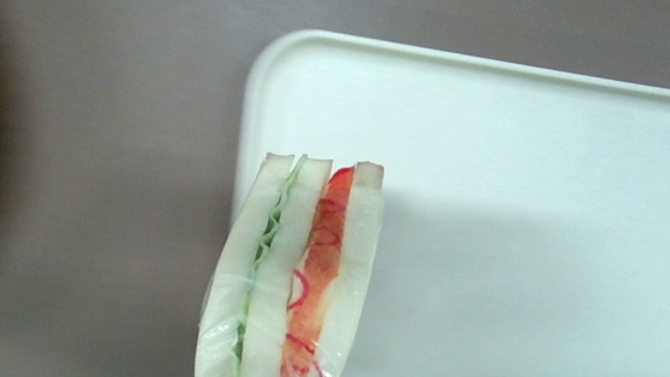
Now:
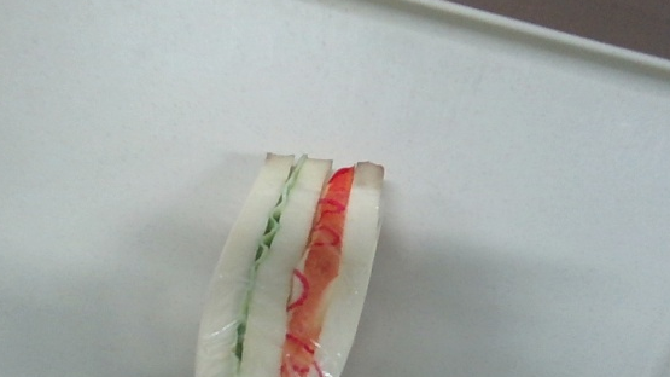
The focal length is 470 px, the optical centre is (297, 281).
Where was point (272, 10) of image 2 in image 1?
[517, 99]
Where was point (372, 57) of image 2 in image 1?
[593, 128]
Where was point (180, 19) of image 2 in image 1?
[445, 111]
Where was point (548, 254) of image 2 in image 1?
out of view
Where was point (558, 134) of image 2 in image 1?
out of view
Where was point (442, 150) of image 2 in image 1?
[642, 193]
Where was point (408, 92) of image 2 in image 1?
[619, 152]
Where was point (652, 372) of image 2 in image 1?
out of view
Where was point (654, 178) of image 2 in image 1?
out of view
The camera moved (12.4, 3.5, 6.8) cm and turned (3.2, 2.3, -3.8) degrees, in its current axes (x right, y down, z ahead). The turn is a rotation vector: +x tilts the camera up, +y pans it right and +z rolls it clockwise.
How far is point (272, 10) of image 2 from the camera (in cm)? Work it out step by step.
Match in image 1: (517, 99)
Lens distortion: small
Corrected for the turn = (517, 99) rotated by (-3.2, -2.3, 3.8) degrees = (501, 145)
Parallax in x = 501 - 272 = 229 px
Pixels from centre = 501 - 297 = 204 px
Depth = (focal length * move right - pixels from centre * move ahead) / parallax = (470 * 12.4 - 204 * 6.8) / 229 = (5828 - 1387.2) / 229 = 4440.8 / 229 = 19.4 cm
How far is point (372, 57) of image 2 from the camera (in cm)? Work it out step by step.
Match in image 1: (593, 128)
Lens distortion: small
Corrected for the turn = (593, 128) rotated by (-3.2, -2.3, 3.8) degrees = (571, 178)
Parallax in x = 571 - 372 = 199 px
Pixels from centre = 571 - 297 = 274 px
Depth = (focal length * move right - pixels from centre * move ahead) / parallax = (470 * 12.4 - 274 * 6.8) / 199 = (5828 - 1863.2) / 199 = 3964.8 / 199 = 19.9 cm
